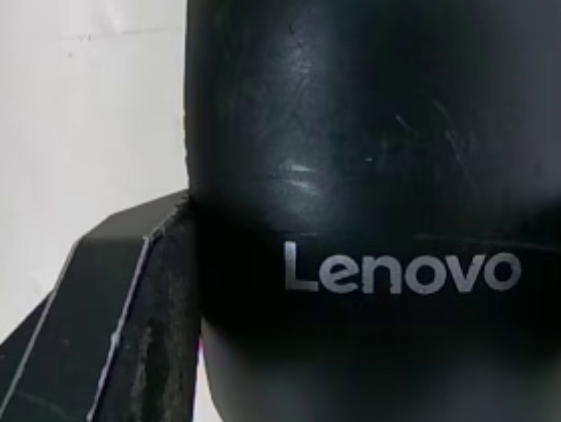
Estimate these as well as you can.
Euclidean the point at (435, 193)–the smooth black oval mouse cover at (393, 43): 1.8 cm
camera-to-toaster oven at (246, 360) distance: not in this picture
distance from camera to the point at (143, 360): 7.0 cm
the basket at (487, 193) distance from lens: can't see any basket
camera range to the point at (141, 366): 6.9 cm
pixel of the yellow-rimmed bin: not in this picture
